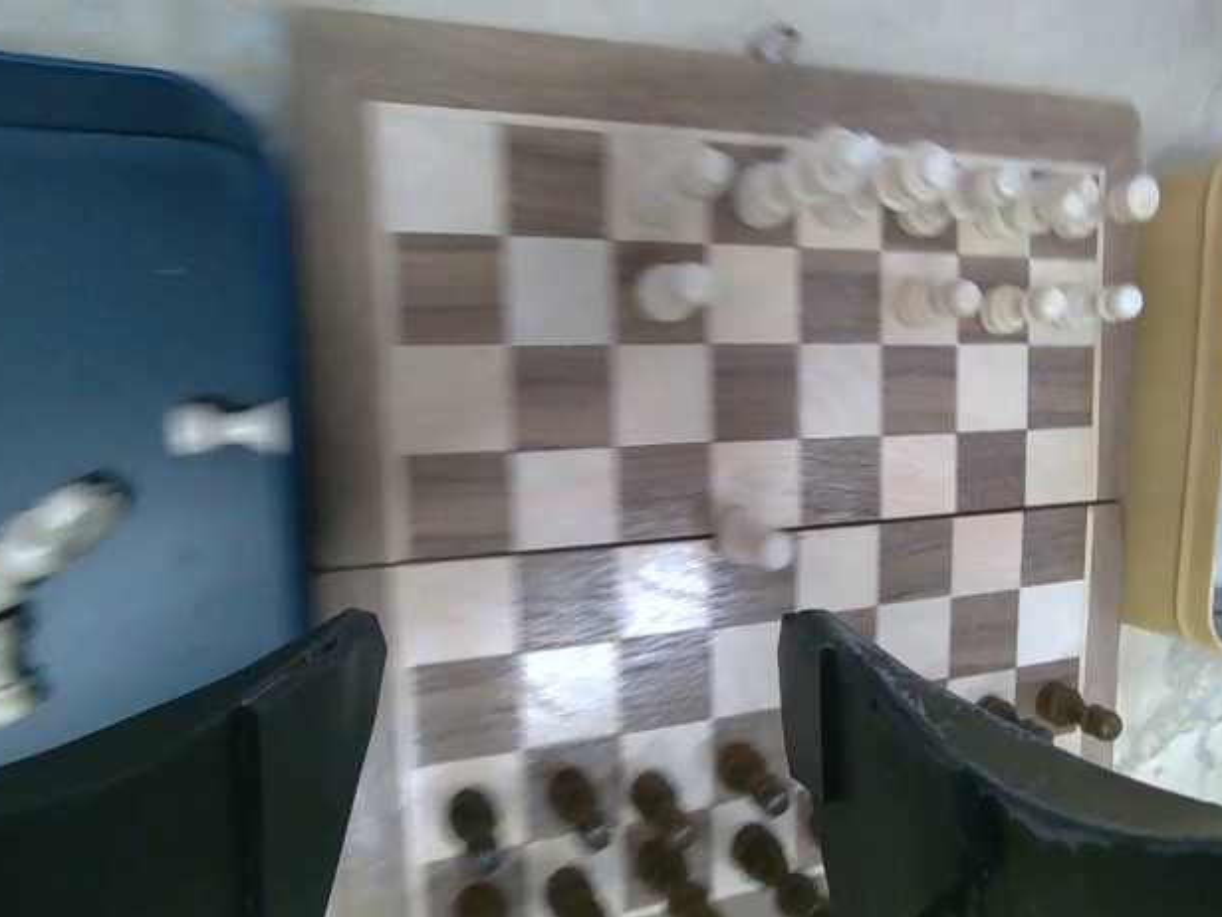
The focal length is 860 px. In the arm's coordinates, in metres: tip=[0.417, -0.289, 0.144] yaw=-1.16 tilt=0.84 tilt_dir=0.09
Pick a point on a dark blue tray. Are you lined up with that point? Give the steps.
Dark blue tray: pixel (36, 229)
Going straight down, the gripper lands at: (489, 556)
Error right in the image ≈ -0.113 m
Error up in the image ≈ 0.085 m
Image right, in the arm's axes = (cos(yaw), sin(yaw)) = (cos(-1.16), sin(-1.16)) = (0.399, -0.917)
Image up, in the arm's axes = (-sin(yaw), cos(yaw)) = (0.917, 0.399)
Move = error right * image right + error up * image up = -0.113 * (0.399, -0.917) + 0.085 * (0.917, 0.399) = (0.033, 0.138) m
New position = tip + move = (0.417, -0.289) + (0.033, 0.138) = (0.450, -0.151) m
Length of the move = sqrt(0.033^2 + 0.138^2) = 0.142 m
Lined up (within 0.02 m)? 0.142 >= 0.02, so no
